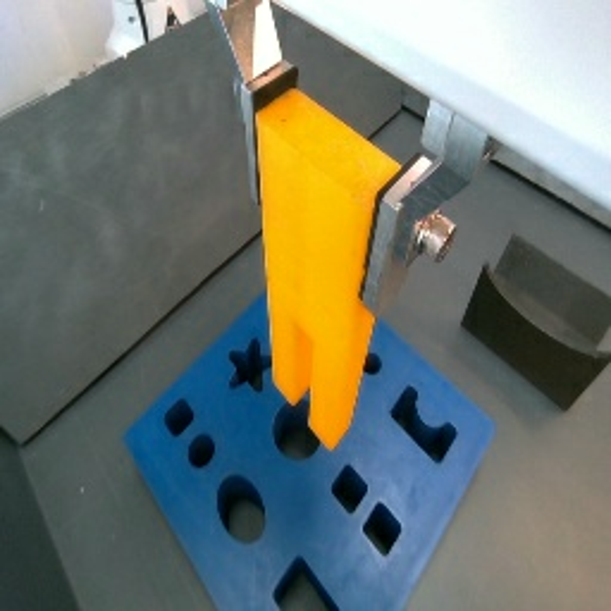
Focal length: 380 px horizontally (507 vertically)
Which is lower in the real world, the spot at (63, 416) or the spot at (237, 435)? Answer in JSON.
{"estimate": "spot at (63, 416)"}
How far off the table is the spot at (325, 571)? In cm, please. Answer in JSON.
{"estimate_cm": 4.9}
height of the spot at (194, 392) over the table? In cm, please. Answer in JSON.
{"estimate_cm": 4.8}
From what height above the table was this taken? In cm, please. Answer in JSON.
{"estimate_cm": 34.7}
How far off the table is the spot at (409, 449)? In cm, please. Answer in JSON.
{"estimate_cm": 4.9}
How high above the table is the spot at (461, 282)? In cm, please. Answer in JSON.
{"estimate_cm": 0.0}
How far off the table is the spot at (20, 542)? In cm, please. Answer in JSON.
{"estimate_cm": 3.2}
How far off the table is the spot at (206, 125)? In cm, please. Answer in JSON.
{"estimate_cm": 9.6}
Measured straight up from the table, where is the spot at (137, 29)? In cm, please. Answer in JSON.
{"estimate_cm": 12.2}
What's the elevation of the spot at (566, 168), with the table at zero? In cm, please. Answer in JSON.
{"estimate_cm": 30.5}
